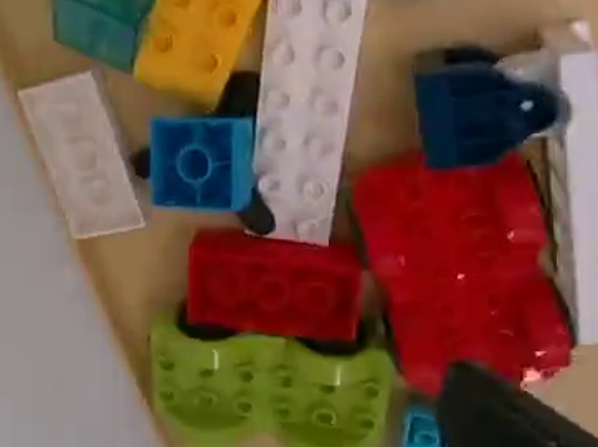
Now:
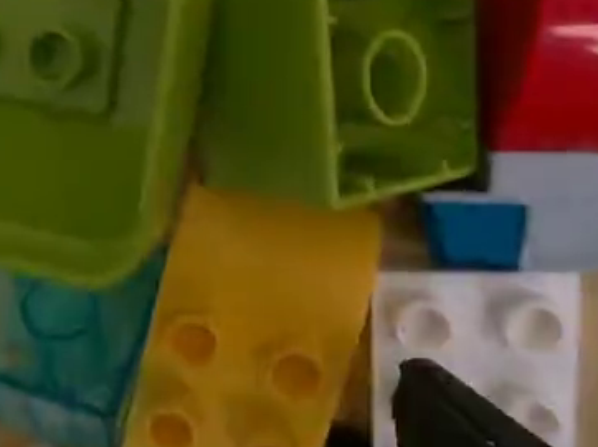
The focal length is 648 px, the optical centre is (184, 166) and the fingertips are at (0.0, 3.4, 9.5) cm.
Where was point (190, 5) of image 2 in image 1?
out of view
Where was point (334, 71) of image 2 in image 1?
out of view
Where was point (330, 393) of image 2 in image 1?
[241, 28]
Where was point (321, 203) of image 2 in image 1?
out of view
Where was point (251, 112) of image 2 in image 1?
out of view
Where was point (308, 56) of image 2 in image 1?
out of view
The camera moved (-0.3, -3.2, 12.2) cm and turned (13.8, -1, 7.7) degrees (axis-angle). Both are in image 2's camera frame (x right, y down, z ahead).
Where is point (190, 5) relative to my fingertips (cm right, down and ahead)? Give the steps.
In image 1: out of view, so can't triangulate
Depth by eye ≈ 7.6 cm
Right of the camera = (x - centre x) * depth / focal length = (190 - 184) * 7.6 / 648 = 0.1 cm
Down from the camera = (y - centre y) * depth / focal length = (5 - 166) * 7.6 / 648 = -1.9 cm
From the fingertips = (right, down, depth) - fingertips = (0.1, -1.9, 7.6) - (0.0, 3.4, 9.5) = (0.1, -5.3, -1.9) cm
Between the fingers? no
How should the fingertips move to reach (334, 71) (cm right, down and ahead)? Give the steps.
In image 1: out of view, so can't triangulate
Depth by eye ≈ 8.9 cm
Right of the camera = (x - centre x) * depth / focal length = (334 - 184) * 8.9 / 648 = 2.1 cm
Down from the camera = (y - centre y) * depth / focal length = (71 - 166) * 8.9 / 648 = -1.3 cm
From the fingertips = (right, down, depth) - fingertips = (2.1, -1.3, 8.9) - (0.0, 3.4, 9.5) = (2.1, -4.7, -0.6) cm
Between the fingers? no
